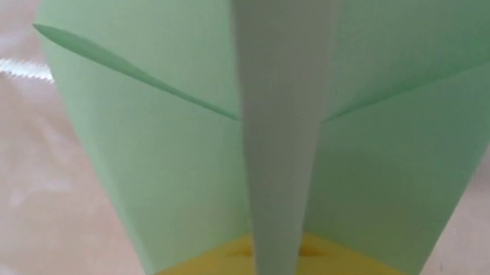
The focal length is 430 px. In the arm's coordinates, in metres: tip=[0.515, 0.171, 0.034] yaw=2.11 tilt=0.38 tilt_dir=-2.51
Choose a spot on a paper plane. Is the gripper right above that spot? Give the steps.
Paper plane: pixel (144, 39)
Where the gripper would land: (282, 217)
Offset right in the picture ≈ -0.030 m
Offset up in the picture ≈ 0.046 m
Picture right, in the arm's axes = (cos(yaw), sin(yaw)) = (cos(2.11), sin(2.11)) = (-0.513, 0.858)
Picture up, in the arm's axes = (-sin(yaw), cos(yaw)) = (-0.858, -0.513)
Move = offset right * picture right + offset up * picture up = -0.030 * (-0.513, 0.858) + 0.046 * (-0.858, -0.513) = (-0.024, -0.049) m
New position = tip + move = (0.515, 0.171) + (-0.024, -0.049) = (0.491, 0.122) m
Distance to move = sqrt((-0.024)^2 + (-0.049)^2) = 0.055 m
Lined up (within 0.02 m)? 0.055 >= 0.02, so no
